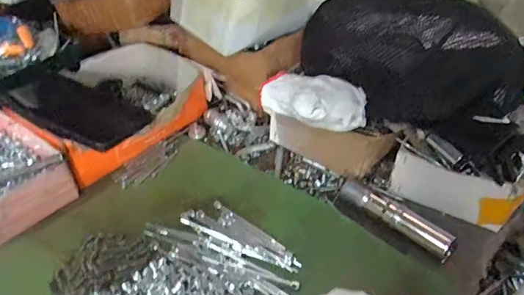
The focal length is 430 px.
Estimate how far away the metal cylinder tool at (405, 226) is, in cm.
44.0
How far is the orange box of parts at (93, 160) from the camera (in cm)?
52.9
